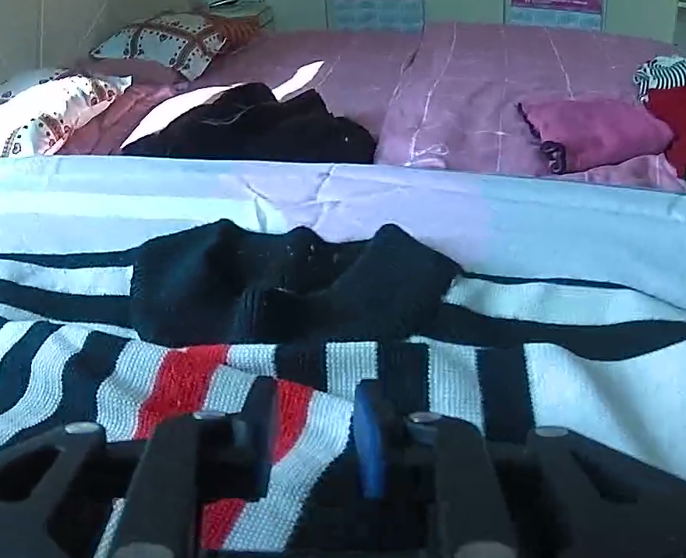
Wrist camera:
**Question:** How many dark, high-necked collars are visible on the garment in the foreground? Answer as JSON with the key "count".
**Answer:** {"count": 1}

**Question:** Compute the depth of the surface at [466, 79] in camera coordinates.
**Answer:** 1.172 m.

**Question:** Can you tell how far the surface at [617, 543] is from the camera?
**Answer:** 0.058 m.

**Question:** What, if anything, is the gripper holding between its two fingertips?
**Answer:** nothing

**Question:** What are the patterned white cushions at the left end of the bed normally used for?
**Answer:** resting the head

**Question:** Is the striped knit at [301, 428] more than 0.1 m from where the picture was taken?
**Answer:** Yes.

